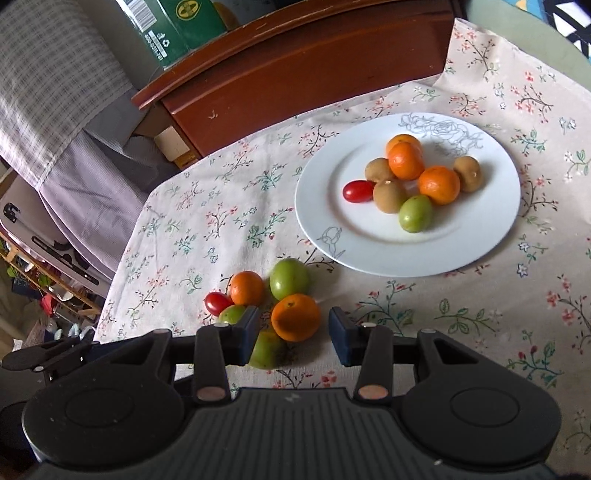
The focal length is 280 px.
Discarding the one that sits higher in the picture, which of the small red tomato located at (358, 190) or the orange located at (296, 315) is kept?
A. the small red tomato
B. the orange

B. the orange

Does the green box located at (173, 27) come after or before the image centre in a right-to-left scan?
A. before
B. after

B. after

